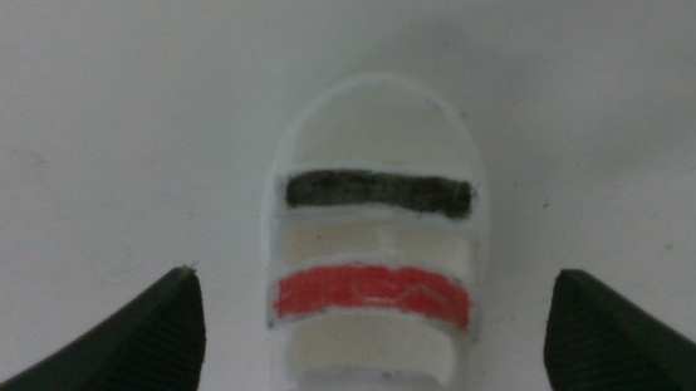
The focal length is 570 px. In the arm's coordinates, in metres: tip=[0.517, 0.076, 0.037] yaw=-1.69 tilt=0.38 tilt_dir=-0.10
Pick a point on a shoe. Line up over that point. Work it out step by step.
Shoe: pixel (373, 240)
Spot straight below the gripper: (368, 318)
Gap right in the image: about 0.002 m
Gap up in the image: about 0.015 m
Image right, in the arm's axes = (cos(yaw), sin(yaw)) = (cos(-1.69), sin(-1.69)) = (-0.119, -0.993)
Image up, in the arm's axes = (-sin(yaw), cos(yaw)) = (0.993, -0.119)
Move = gap right * image right + gap up * image up = 0.002 * (-0.119, -0.993) + 0.015 * (0.993, -0.119) = (0.015, -0.004) m
Goal = tip + move = (0.517, 0.076) + (0.015, -0.004) = (0.532, 0.072) m
Length of the move = sqrt(0.015^2 + (-0.004)^2) = 0.016 m
Lined up before the move (within 0.02 m)? 0.016 < 0.02, so yes
